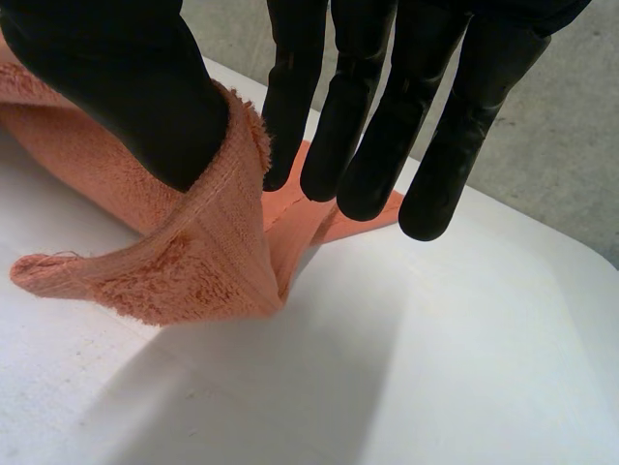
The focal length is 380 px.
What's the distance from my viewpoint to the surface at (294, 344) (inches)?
8.9 inches, roughly.

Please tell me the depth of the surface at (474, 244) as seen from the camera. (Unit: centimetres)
43.6 centimetres from the camera.

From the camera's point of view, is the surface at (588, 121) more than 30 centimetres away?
Yes

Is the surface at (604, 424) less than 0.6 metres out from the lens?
Yes

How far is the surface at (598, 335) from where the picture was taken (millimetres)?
386 millimetres or so.

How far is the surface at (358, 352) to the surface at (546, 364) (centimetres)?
It's about 19.0 centimetres.

